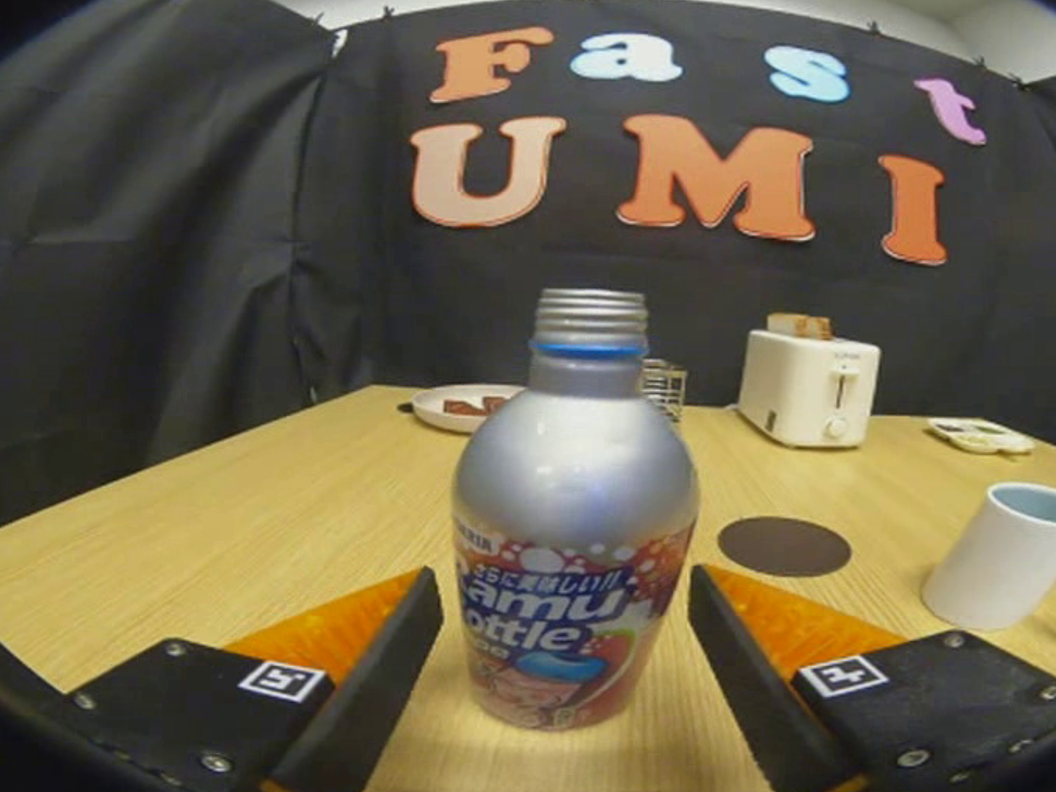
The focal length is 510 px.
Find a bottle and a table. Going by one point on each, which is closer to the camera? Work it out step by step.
Bottle: at (573, 519), depth ~ 11.4 cm
Table: at (239, 519), depth ~ 31.0 cm
Compare the depths: 11.4 < 31.0
Closer to the camera: bottle
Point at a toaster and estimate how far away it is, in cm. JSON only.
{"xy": [809, 385], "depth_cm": 52.9}
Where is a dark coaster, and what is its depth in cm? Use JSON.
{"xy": [784, 546], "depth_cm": 30.9}
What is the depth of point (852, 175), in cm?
72.8
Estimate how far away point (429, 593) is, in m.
0.133
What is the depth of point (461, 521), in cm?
12.9
